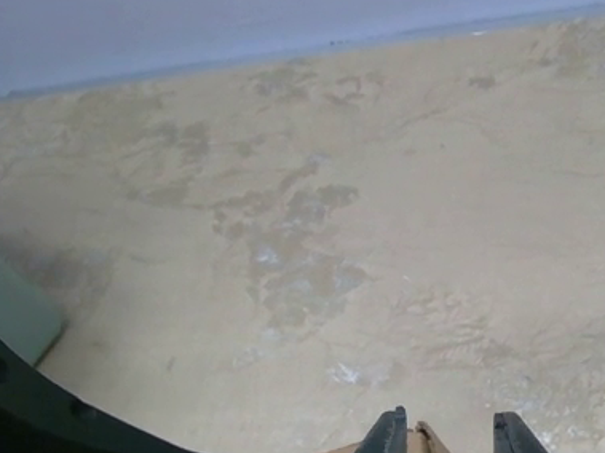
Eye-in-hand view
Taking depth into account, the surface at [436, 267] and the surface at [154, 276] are 0.237 metres apart.
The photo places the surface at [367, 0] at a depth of 0.690 metres.
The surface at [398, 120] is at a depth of 0.607 metres.
